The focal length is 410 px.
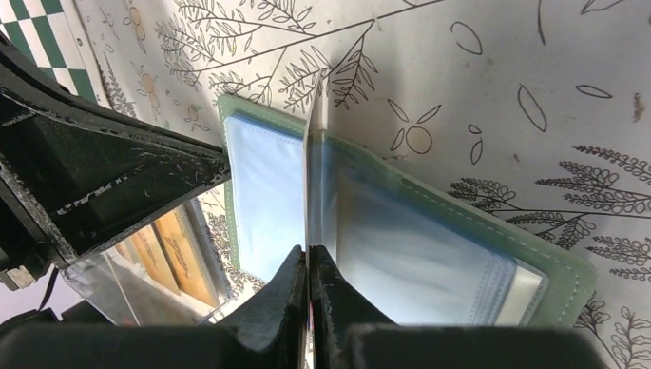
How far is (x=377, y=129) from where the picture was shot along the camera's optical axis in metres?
0.141

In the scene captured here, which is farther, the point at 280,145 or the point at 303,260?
the point at 280,145

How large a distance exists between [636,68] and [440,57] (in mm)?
45

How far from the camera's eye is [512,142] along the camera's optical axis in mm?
113

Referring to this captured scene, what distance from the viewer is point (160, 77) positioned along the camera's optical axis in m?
0.223

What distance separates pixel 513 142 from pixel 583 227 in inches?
1.14

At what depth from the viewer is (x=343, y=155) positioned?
5.99 inches

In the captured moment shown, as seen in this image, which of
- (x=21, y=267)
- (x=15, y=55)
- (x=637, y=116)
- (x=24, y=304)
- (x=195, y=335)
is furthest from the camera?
(x=24, y=304)

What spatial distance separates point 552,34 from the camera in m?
0.097

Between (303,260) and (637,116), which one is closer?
(637,116)

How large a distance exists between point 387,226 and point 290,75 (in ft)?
0.221

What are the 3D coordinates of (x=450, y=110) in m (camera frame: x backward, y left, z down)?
(-0.121, -0.036, -0.021)

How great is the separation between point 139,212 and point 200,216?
3.05 inches

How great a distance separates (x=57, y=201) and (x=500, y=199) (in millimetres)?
170

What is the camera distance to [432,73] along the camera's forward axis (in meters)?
0.120

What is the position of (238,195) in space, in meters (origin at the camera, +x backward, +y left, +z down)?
(-0.201, 0.043, 0.005)

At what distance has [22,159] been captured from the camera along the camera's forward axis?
15.7cm

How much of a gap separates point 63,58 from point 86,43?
0.186ft

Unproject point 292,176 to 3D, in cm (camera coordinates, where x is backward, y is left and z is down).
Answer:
(-17.3, 1.4, -0.3)

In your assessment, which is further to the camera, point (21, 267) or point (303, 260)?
point (21, 267)

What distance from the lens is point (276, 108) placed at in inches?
6.74

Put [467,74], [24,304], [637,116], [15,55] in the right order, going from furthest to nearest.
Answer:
[24,304] → [15,55] → [467,74] → [637,116]

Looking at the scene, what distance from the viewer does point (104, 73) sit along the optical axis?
269 mm
